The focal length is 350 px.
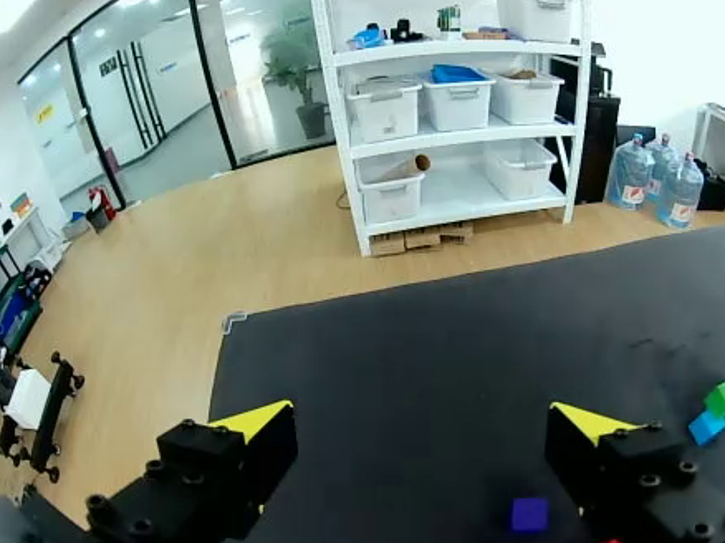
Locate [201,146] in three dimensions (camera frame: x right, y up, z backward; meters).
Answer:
(-1.586, 1.180, -2.945)

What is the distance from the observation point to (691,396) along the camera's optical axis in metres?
0.246

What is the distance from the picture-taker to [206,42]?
2.292 meters

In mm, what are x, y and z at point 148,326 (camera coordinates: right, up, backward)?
(-1205, -290, -1655)

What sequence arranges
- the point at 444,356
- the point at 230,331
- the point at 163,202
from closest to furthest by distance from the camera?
the point at 444,356
the point at 230,331
the point at 163,202

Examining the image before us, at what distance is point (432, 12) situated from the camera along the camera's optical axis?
1.386m

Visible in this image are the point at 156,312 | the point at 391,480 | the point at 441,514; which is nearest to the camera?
the point at 441,514

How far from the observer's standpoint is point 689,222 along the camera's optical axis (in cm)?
141.3

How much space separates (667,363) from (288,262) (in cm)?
172.9

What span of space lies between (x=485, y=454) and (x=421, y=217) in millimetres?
1422

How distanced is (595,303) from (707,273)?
0.868 feet

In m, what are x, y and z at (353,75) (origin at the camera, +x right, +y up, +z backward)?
(-0.081, 1.004, -1.593)

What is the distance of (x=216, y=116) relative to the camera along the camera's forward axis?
2730 millimetres

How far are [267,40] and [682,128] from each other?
135.51 inches

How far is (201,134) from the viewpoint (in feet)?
9.436

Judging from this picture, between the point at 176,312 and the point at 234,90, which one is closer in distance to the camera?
the point at 176,312

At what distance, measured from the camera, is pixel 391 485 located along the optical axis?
0.281 meters

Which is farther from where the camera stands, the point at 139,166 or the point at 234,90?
the point at 139,166

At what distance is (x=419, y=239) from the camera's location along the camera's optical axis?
1.690 m

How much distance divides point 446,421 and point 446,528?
0.372 feet

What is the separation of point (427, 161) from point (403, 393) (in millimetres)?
1235

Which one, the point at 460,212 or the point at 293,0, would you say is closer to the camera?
the point at 460,212

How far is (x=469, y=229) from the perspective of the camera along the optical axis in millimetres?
1682
